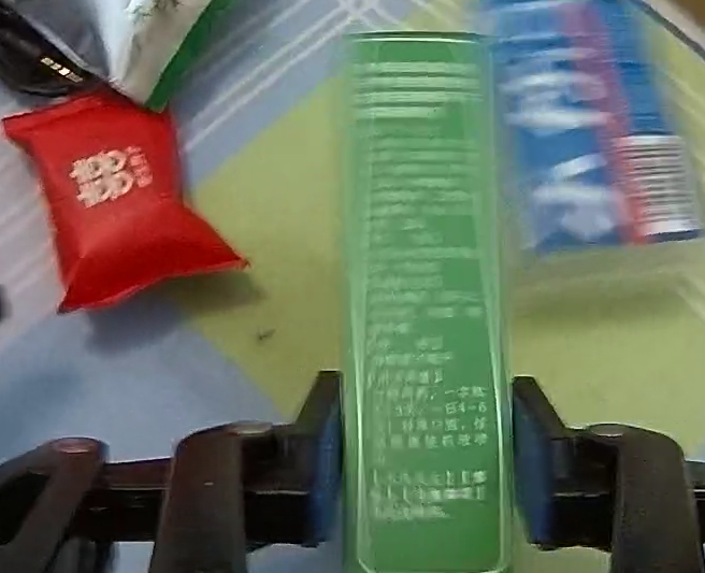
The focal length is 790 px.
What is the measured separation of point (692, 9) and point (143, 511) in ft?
0.742

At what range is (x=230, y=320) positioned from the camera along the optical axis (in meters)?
0.197

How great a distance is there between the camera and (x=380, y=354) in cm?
11.7

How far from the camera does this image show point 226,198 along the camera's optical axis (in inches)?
8.18

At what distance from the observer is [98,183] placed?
184 millimetres

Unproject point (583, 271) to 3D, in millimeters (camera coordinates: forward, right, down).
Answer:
(189, 55, -3)

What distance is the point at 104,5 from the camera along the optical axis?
0.189 meters

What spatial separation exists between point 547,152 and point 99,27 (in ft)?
0.379

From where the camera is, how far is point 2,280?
196 mm

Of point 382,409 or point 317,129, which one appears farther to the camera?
point 317,129

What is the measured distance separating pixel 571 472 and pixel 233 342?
0.116m

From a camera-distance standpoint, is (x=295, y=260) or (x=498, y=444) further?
(x=295, y=260)

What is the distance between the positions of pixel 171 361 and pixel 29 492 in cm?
11.1

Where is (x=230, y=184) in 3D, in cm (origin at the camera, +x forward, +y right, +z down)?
(20.9, -3.2, -2.6)

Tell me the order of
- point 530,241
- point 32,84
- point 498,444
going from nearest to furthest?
point 498,444 < point 530,241 < point 32,84

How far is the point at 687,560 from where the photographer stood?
0.066 metres

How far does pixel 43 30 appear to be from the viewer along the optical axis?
0.638 ft

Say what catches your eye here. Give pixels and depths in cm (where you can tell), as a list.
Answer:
- black cable [20,61]
- blue box [590,126]: 18.3 cm
- long green box [429,233]: 12.2 cm
- red packet [117,201]: 18.3 cm
